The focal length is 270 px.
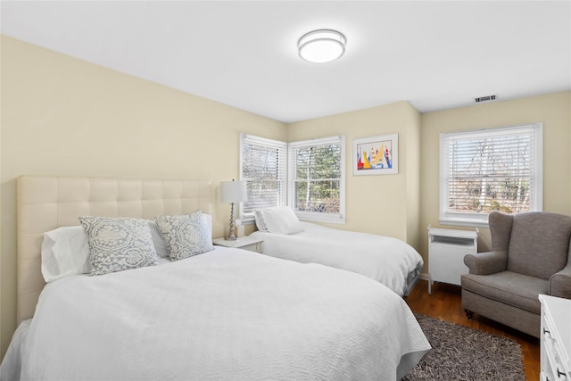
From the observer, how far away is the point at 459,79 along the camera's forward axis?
2754 millimetres

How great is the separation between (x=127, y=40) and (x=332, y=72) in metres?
1.75

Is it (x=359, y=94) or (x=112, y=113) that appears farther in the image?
(x=359, y=94)

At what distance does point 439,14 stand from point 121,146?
280 cm

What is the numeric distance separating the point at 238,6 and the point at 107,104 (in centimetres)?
163

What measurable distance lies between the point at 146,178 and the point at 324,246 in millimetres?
2018

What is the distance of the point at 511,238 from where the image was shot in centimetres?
296

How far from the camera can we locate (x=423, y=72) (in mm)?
2576

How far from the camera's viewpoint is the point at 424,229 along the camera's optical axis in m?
3.99

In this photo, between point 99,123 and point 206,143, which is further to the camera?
point 206,143

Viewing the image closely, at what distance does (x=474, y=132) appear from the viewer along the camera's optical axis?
3539mm

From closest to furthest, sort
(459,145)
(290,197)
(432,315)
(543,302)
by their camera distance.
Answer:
(543,302) < (432,315) < (459,145) < (290,197)

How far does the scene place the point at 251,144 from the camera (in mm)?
3969

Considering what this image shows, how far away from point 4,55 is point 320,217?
374cm

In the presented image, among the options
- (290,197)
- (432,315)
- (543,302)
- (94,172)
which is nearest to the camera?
(543,302)

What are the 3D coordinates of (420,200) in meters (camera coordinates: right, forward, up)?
(2.02, 3.99, -0.15)

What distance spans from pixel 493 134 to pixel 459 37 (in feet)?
6.70

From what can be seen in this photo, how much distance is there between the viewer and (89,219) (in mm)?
2033

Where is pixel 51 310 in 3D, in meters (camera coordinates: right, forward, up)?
(-1.38, 1.57, -0.70)

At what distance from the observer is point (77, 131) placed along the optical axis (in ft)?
7.54

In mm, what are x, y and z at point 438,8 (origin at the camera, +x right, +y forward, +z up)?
(953, 1662, 1134)

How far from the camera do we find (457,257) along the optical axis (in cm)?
331

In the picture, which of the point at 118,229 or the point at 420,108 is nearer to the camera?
the point at 118,229
